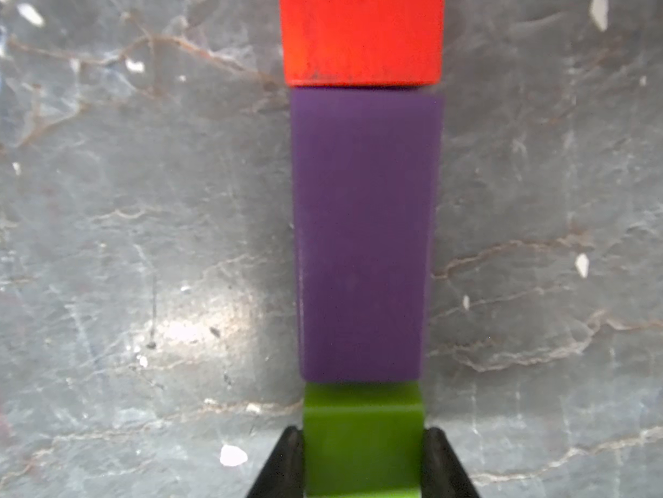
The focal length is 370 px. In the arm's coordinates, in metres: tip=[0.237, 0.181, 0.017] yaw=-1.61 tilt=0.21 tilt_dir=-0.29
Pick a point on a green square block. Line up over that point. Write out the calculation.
Green square block: pixel (361, 445)
Going straight down, the gripper lands at: (373, 443)
Error right in the image ≈ -0.003 m
Error up in the image ≈ 0.007 m
Image right, in the arm's axes = (cos(yaw), sin(yaw)) = (cos(-1.61), sin(-1.61)) = (-0.039, -0.999)
Image up, in the arm's axes = (-sin(yaw), cos(yaw)) = (0.999, -0.039)
Move = error right × image right + error up × image up = -0.003 × (-0.039, -0.999) + 0.007 × (0.999, -0.039) = (0.007, 0.003) m
Goal = tip + move = (0.237, 0.181) + (0.007, 0.003) = (0.244, 0.184) m
Distance to move = √(0.007² + 0.003²) = 0.008 m
Lined up before the move (within 0.02 m)? 0.008 < 0.02, so yes
